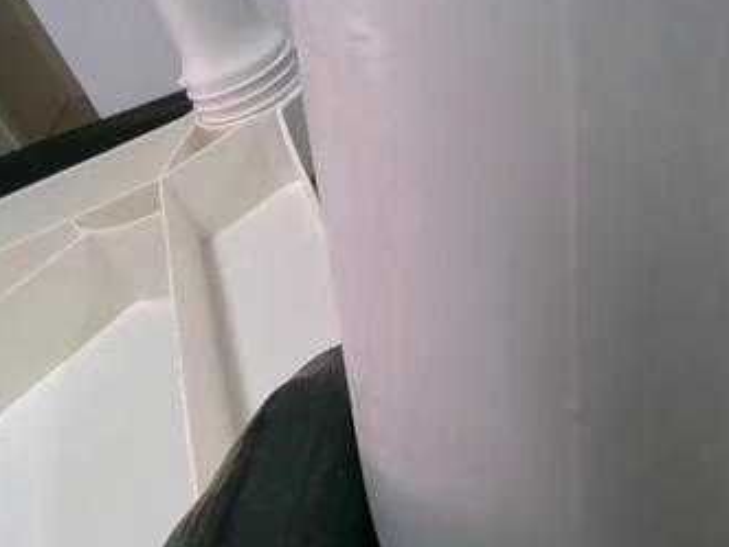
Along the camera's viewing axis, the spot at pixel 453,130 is 0.053 meters out.
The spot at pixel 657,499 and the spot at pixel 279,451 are 0.028 meters apart.
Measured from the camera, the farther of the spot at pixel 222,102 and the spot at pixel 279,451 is the spot at pixel 222,102.
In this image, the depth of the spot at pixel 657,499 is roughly 0.055 meters.
